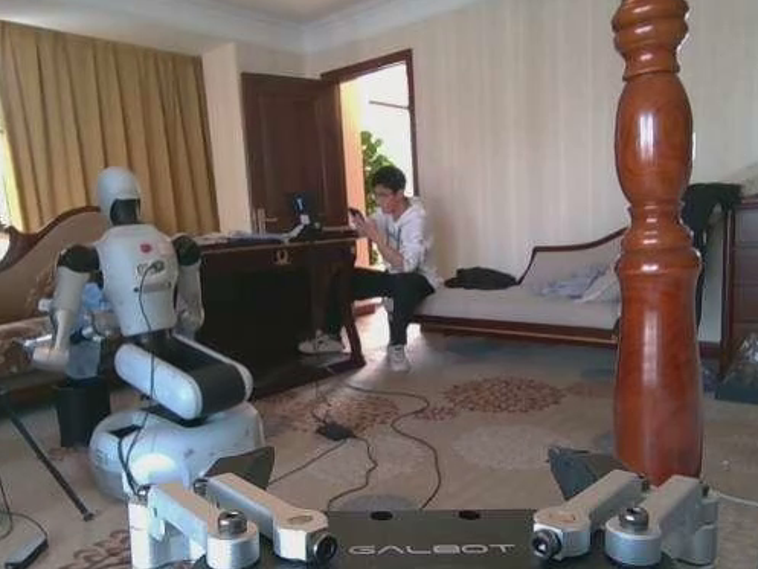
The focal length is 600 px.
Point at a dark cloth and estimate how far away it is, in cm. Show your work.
Position in the image: (472, 278)
Edge pixels: (452, 278), (514, 278)
Apparent size = 514 - 452 = 62 px
Physical size ≈ 42.5 cm
Distance from the camera = focal length · physical size / apparent size = 600 · 42.5 / 62 = 411.3 cm
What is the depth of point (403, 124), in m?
5.01
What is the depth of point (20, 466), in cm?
229.9
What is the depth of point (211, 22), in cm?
424.4
